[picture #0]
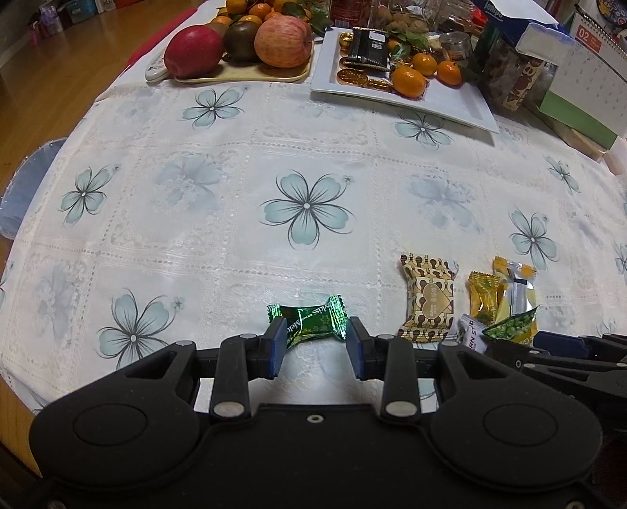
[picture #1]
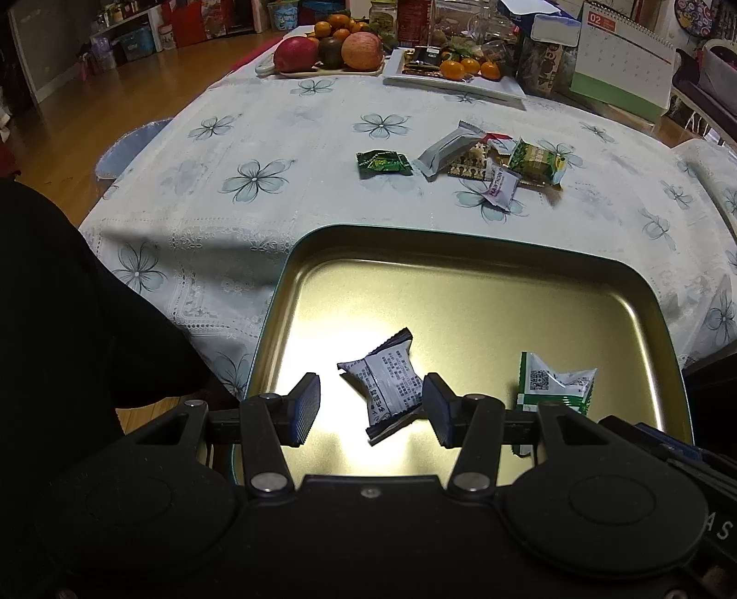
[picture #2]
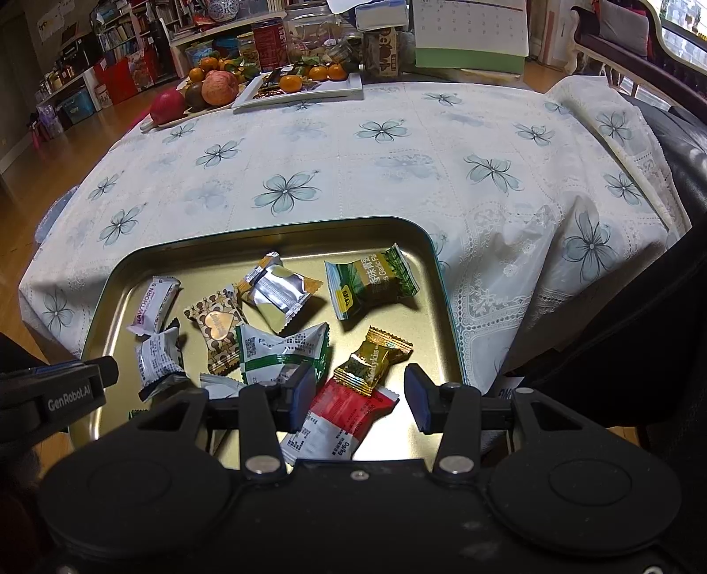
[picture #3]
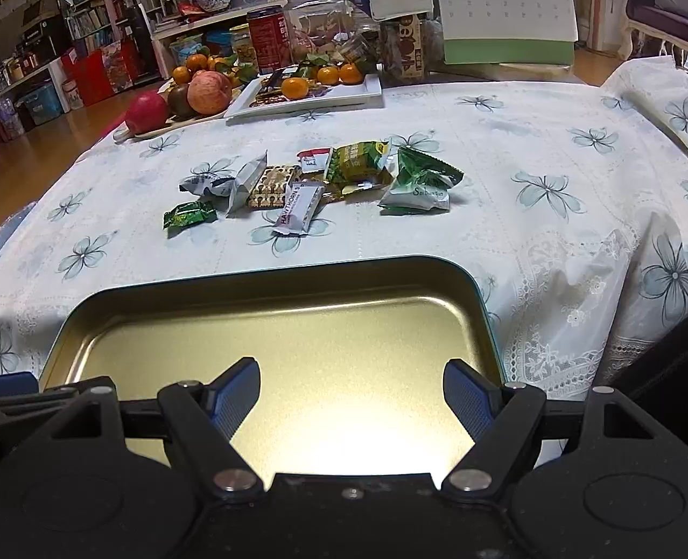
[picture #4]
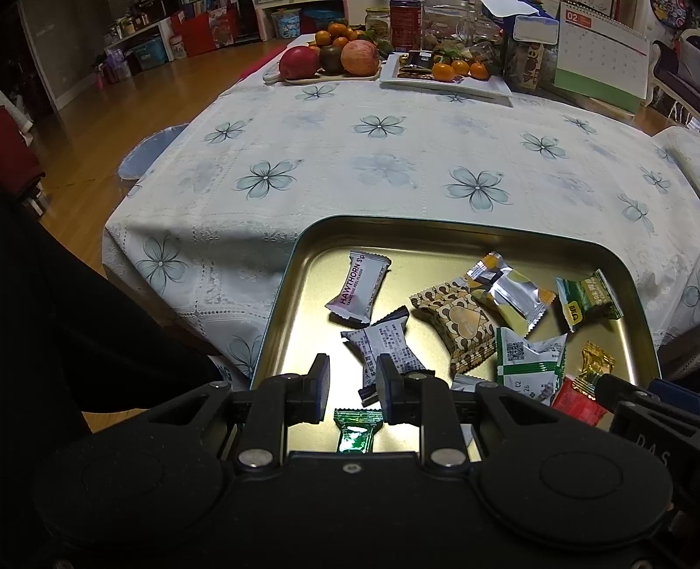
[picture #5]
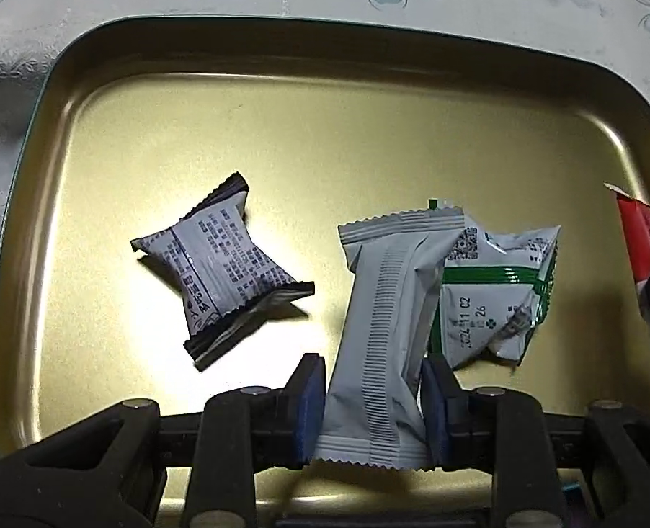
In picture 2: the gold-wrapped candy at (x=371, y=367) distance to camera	20.8 centimeters
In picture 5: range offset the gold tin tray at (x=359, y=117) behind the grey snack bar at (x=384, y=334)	10.6 centimeters
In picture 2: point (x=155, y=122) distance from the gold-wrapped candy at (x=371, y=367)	69.8 centimeters
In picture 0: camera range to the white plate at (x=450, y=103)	34.3 centimeters
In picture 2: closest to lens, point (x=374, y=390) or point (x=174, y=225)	point (x=374, y=390)
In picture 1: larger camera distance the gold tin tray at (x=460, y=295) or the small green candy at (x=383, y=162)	the small green candy
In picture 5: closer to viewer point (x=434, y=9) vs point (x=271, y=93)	point (x=271, y=93)
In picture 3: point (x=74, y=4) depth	208.9 centimeters
